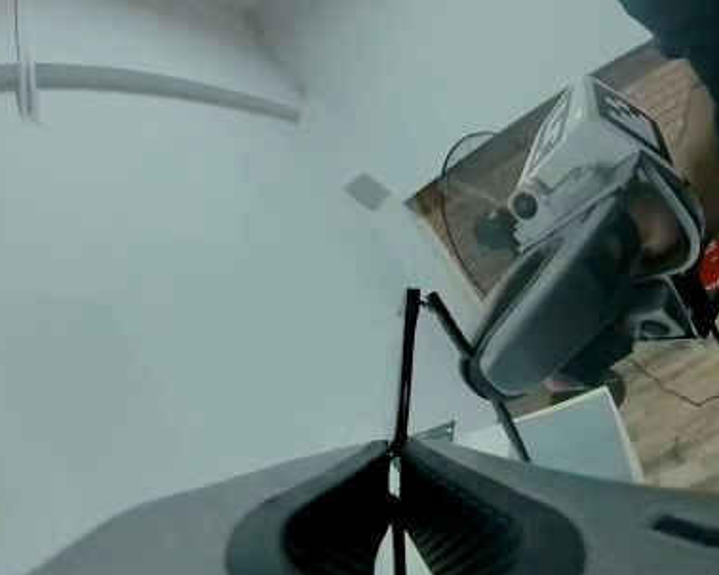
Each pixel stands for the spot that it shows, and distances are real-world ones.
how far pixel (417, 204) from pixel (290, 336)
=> ~4.1 ft
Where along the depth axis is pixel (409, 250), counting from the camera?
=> ~5.2 ft
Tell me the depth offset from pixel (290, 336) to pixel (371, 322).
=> ~1.0 ft
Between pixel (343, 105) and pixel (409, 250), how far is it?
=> ~3.0 ft
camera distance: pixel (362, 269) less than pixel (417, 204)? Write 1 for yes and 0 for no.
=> 1
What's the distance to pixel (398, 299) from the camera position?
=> ~4.3 ft
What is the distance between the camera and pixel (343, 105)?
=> ~4.9 ft
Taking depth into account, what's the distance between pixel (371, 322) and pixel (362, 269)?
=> ~0.9 ft
